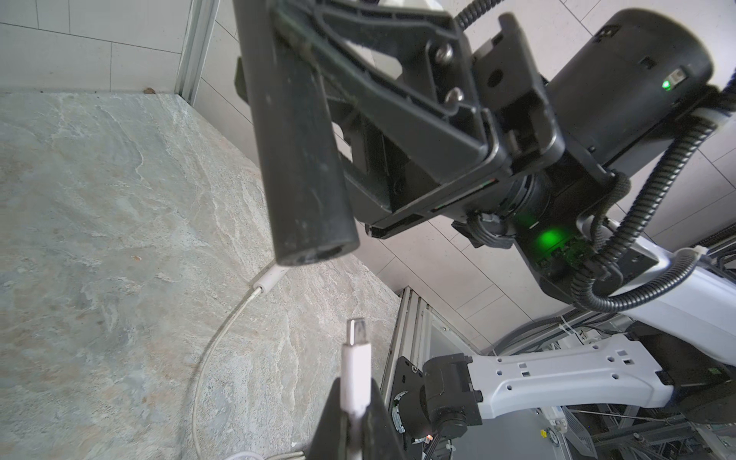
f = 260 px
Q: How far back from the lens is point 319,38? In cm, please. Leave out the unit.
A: 7.1
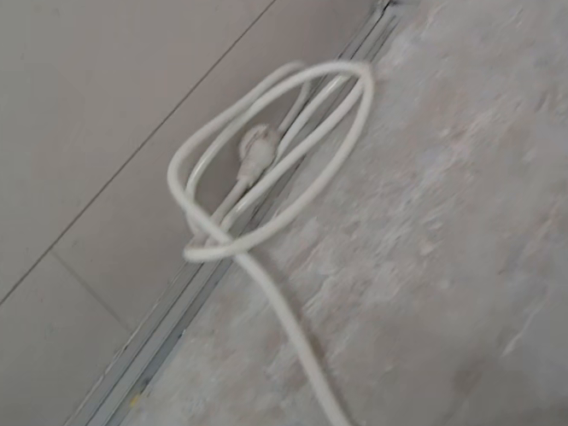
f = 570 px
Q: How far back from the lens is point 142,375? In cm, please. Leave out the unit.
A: 33.3
